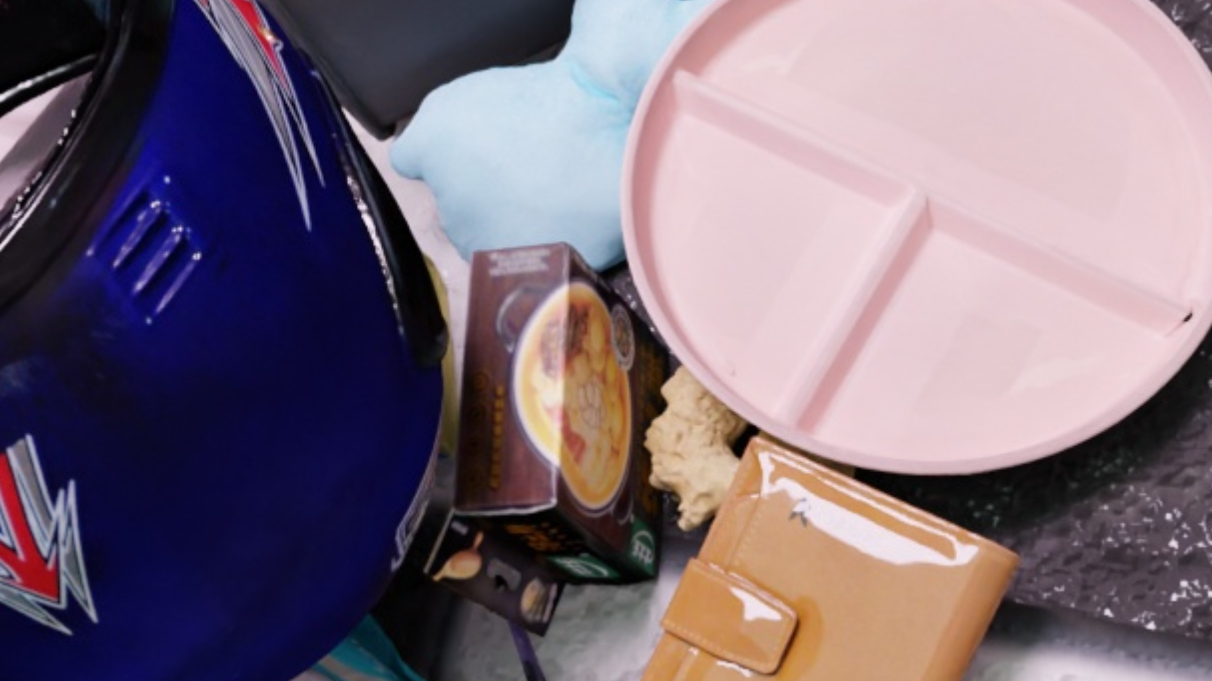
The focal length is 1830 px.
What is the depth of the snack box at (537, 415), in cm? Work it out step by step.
Edge pixels: (572, 248), (530, 631)
Actual span ≈ 14.9 cm
Span in the image = sqrt((572 - 530)^2 + (631 - 248)^2) = 385 px
Depth = focal length * actual span / span in the image = 1830 * 14.9 / 385 = 70.8 cm
